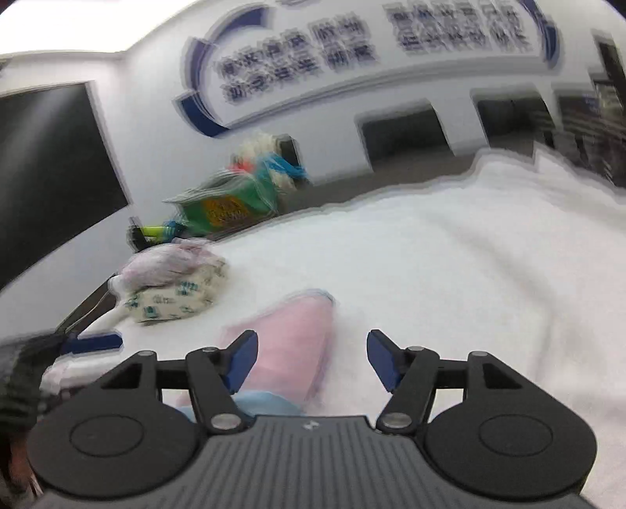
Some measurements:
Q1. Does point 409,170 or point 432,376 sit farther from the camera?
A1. point 409,170

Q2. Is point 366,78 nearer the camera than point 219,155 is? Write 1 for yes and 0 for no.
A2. 1

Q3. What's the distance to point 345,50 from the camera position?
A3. about 6.7 feet

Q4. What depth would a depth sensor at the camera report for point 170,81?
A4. about 7.6 feet

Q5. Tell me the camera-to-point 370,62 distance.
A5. about 6.8 feet

